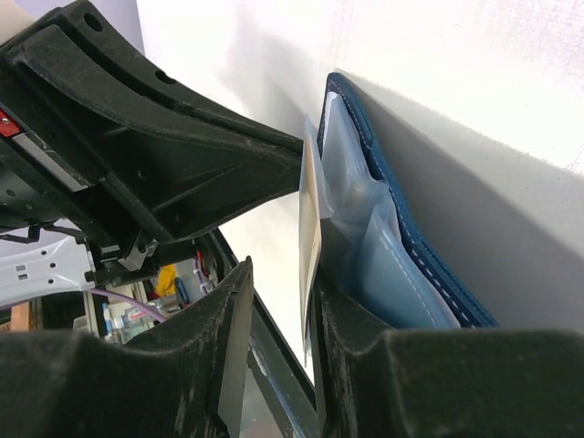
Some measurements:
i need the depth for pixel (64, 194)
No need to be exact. About 14 centimeters.
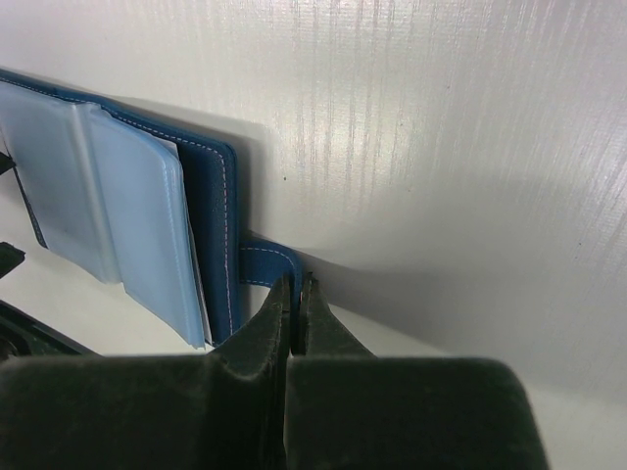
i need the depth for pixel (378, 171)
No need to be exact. About 11 centimeters.
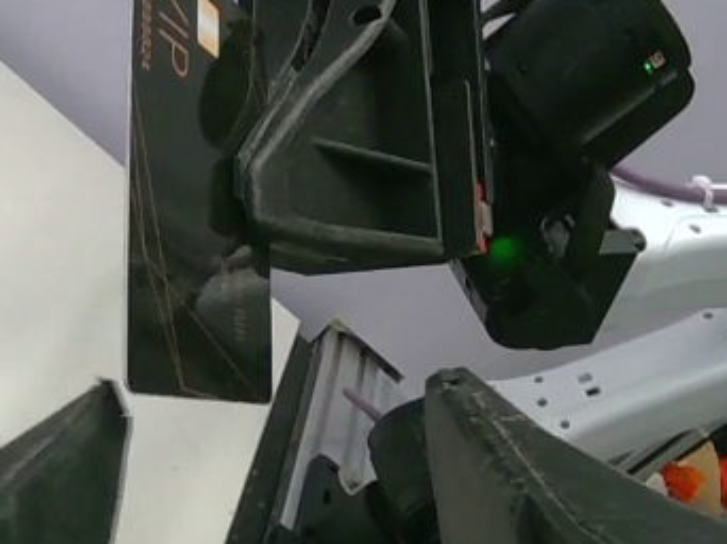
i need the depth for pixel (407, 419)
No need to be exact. About 50 centimeters.
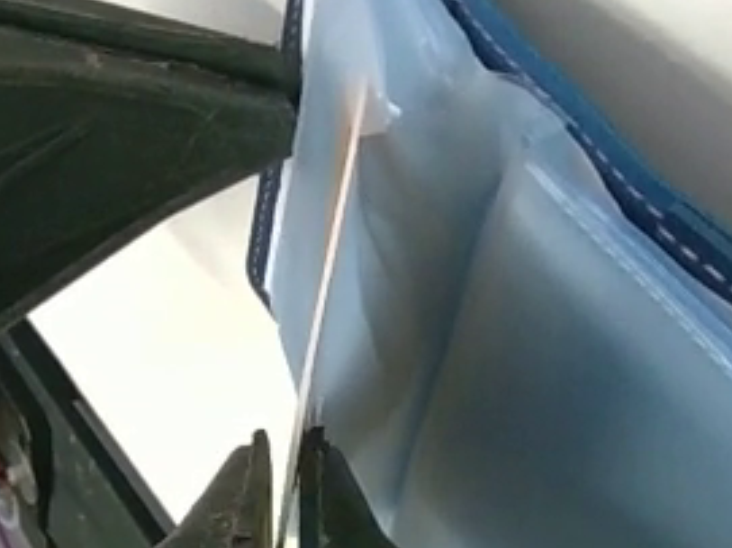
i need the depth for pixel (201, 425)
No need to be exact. About 29 centimeters.
